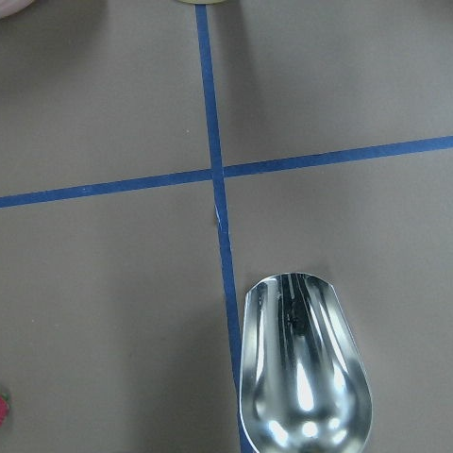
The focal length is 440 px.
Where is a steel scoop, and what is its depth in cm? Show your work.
Position in the image: (305, 377)
Edge pixels: (241, 362), (361, 362)
Size in the image = 361 - 241 = 120 px
Physical size ≈ 9.5 cm
Depth = focal length × physical size / size in the image = 440 × 9.5 / 120 = 34.8 cm
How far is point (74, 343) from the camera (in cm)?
38.9
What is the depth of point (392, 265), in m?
0.365
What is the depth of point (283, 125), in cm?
38.5
